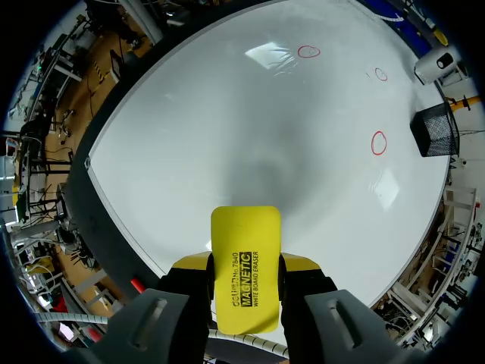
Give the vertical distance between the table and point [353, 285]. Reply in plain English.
Its height is 0 millimeters.
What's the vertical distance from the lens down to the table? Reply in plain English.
The camera is at 170 millimeters.
